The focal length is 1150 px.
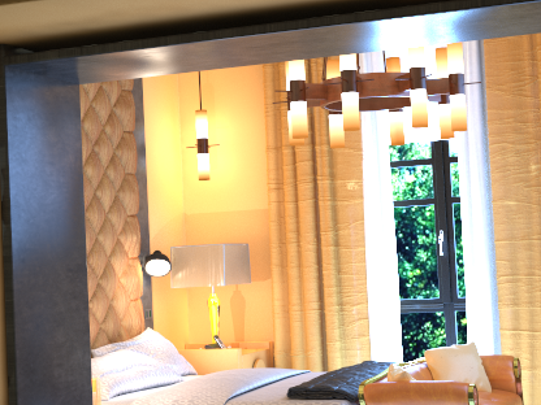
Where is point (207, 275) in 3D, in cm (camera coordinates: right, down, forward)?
(-44, 52, 817)

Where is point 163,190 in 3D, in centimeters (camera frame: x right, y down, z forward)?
(-81, -9, 872)

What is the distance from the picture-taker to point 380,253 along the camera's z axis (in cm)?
834

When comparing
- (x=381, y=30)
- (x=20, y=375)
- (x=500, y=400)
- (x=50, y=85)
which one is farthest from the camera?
(x=500, y=400)

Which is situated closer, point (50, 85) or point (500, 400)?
point (50, 85)

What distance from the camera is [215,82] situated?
29.4 ft

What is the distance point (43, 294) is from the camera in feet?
15.7

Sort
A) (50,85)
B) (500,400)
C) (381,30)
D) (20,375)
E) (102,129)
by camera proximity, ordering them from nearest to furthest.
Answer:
(381,30) < (20,375) < (50,85) < (500,400) < (102,129)

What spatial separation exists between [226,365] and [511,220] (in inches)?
88.0

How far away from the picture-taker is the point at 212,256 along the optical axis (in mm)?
8176

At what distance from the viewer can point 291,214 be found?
848 cm

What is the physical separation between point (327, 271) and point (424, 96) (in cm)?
257

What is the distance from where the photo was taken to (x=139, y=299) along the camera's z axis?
8101 mm

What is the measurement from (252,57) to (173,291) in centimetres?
431

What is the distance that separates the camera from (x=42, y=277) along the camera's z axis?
4.79m

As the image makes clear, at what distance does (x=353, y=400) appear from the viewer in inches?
239

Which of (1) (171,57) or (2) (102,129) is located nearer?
(1) (171,57)

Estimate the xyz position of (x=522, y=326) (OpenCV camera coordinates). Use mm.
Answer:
(1745, 861, 7929)

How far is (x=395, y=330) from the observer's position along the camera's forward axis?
8.29 meters

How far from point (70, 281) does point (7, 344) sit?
499mm

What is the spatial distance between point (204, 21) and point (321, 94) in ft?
6.76

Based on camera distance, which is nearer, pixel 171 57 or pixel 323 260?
pixel 171 57

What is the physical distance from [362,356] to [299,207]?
1179 mm
